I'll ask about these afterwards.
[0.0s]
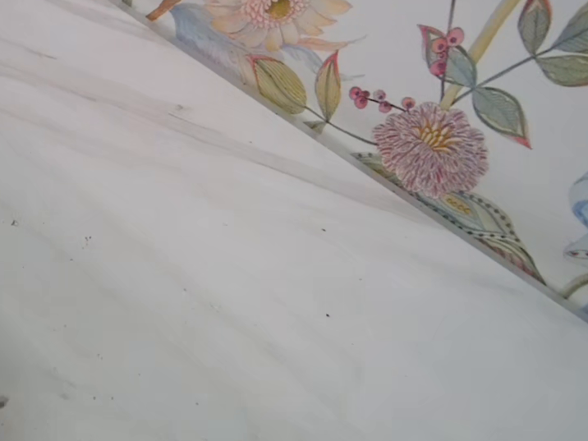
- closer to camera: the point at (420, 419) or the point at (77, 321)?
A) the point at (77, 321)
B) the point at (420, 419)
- A) the point at (77, 321)
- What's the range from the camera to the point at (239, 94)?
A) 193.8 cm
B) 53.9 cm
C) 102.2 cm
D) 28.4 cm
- B) 53.9 cm
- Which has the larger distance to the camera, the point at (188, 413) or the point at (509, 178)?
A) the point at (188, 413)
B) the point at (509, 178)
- B) the point at (509, 178)
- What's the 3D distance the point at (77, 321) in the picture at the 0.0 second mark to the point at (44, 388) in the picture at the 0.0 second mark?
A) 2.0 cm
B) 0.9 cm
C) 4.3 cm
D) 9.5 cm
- C) 4.3 cm
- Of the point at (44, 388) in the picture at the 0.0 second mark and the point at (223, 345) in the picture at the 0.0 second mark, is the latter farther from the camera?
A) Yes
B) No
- A) Yes
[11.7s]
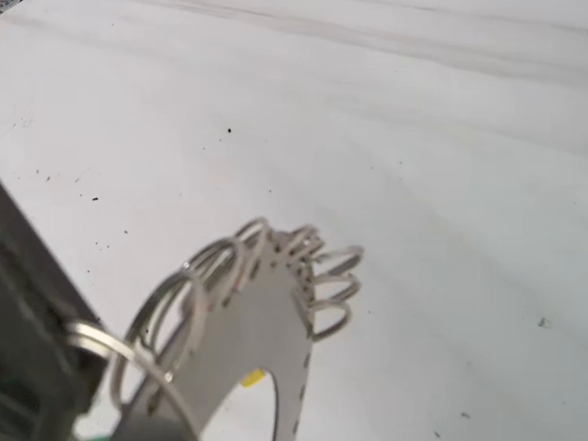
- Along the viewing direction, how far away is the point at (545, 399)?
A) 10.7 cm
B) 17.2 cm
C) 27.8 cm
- C) 27.8 cm
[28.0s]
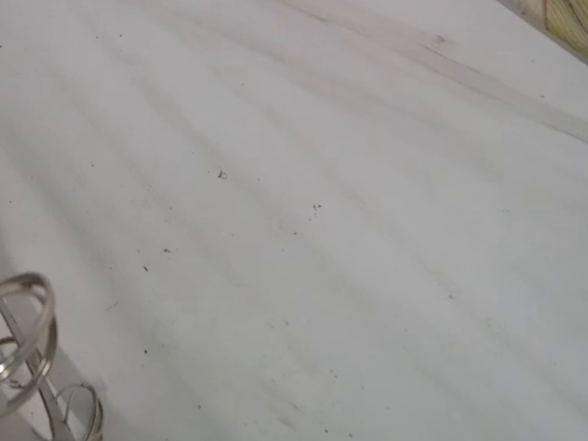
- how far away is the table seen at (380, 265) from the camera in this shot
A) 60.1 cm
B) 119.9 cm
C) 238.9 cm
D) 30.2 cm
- D) 30.2 cm
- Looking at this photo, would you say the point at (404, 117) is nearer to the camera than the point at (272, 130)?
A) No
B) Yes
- A) No
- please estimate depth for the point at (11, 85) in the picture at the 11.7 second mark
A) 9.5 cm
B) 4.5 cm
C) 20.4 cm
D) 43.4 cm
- D) 43.4 cm
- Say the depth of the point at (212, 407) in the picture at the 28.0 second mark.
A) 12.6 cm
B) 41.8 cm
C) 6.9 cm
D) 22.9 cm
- D) 22.9 cm
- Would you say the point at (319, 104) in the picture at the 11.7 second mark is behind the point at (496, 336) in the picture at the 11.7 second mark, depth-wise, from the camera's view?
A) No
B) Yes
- B) Yes
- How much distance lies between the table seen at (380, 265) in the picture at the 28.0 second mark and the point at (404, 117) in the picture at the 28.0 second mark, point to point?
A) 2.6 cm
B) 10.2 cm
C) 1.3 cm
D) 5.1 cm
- B) 10.2 cm
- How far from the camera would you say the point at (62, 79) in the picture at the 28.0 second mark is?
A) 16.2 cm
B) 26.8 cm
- B) 26.8 cm
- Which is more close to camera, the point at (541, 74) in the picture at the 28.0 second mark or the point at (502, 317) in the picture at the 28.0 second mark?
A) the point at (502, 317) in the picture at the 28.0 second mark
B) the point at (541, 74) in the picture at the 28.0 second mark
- A) the point at (502, 317) in the picture at the 28.0 second mark
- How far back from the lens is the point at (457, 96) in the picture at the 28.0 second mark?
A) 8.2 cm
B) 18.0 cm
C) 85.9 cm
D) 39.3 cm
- D) 39.3 cm
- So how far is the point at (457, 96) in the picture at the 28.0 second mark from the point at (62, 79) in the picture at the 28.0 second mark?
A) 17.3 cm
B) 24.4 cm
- B) 24.4 cm
